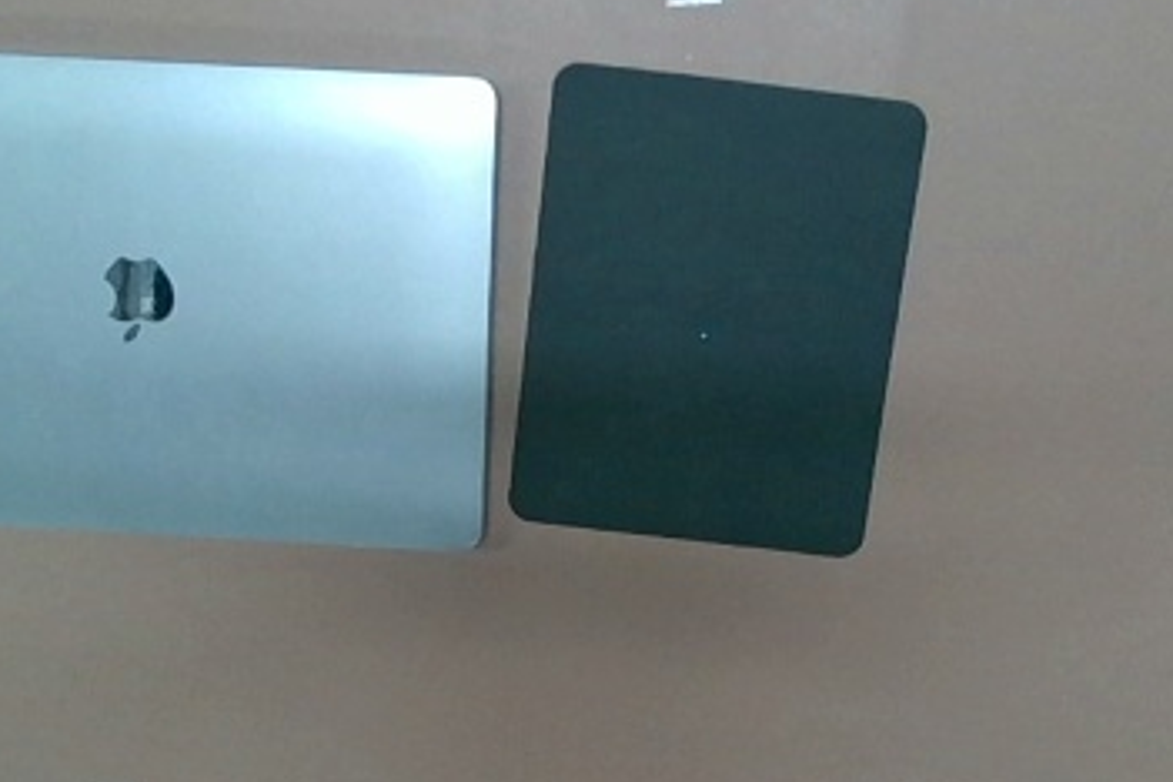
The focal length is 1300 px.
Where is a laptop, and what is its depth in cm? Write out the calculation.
Position in the image: (132, 295)
Edge pixels: (128, 530), (151, 60)
Size in the image = √((151 − 128)² + (530 − 60)²) = 471 px
Actual size ≈ 21.0 cm
Depth = focal length × actual size / size in the image = 1300 × 21.0 / 471 = 58.0 cm
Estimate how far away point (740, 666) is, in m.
0.603
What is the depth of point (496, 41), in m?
0.556
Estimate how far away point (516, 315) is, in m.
0.575
